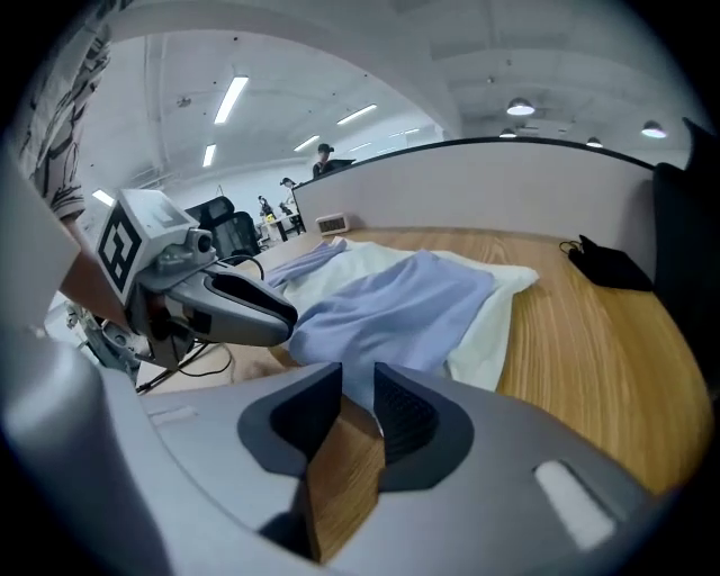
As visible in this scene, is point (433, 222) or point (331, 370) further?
point (433, 222)

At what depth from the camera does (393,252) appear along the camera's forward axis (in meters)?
0.344

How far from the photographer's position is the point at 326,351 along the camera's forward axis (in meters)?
0.142

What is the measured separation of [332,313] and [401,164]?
1.656 ft

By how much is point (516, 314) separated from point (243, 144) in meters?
6.207

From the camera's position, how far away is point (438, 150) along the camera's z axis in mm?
374

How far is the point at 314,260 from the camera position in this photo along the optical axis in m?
0.367

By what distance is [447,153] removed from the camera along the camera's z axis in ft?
1.202

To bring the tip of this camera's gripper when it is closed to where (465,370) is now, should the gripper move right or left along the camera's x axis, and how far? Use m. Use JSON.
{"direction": "right", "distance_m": 0.092}

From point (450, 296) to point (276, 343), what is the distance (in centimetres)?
18.6

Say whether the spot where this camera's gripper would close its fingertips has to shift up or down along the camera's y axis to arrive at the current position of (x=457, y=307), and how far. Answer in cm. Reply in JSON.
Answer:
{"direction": "up", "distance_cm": 2.5}

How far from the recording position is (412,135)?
3594mm

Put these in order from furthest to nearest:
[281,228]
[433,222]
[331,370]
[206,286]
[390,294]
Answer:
[281,228]
[433,222]
[390,294]
[206,286]
[331,370]

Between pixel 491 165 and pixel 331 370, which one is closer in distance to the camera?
pixel 331 370

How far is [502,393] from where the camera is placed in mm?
103

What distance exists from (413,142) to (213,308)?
5.383m

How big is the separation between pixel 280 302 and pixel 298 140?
656.2cm

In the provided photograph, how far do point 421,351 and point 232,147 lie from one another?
6080 millimetres

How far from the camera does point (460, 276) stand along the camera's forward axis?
212 mm

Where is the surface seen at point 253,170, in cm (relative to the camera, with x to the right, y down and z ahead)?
(-320.6, -331.9, 408.7)

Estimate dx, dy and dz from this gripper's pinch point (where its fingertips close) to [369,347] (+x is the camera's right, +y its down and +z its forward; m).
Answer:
(0.015, 0.004, 0.034)

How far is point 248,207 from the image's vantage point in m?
4.066

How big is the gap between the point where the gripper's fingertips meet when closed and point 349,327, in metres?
0.048

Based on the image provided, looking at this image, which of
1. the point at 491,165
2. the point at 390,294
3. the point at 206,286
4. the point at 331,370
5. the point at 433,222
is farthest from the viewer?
the point at 433,222

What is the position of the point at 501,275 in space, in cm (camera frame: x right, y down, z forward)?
(20.0, -0.8, 20.2)

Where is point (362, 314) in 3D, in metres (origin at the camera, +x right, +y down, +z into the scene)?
(0.002, 0.034, 0.171)

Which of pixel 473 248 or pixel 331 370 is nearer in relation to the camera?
pixel 331 370
